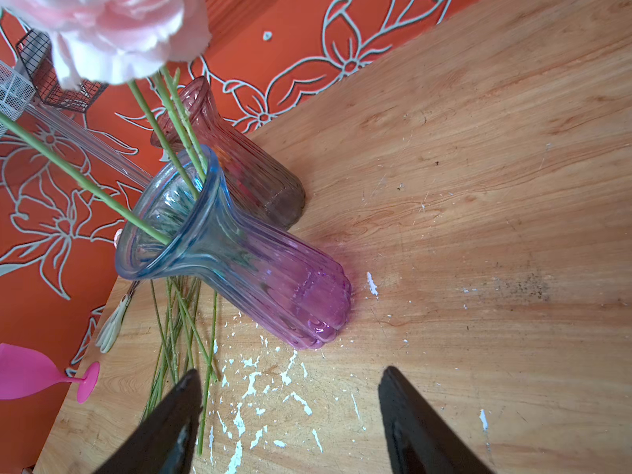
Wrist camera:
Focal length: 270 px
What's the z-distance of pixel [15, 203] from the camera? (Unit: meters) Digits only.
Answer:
0.581
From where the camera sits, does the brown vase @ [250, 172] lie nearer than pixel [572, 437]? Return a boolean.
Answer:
False
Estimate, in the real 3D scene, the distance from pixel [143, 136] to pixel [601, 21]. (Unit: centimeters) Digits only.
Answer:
91.1
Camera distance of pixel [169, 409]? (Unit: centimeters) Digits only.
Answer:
7.1
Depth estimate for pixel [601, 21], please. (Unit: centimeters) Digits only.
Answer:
31.4
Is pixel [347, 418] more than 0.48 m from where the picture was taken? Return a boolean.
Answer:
False
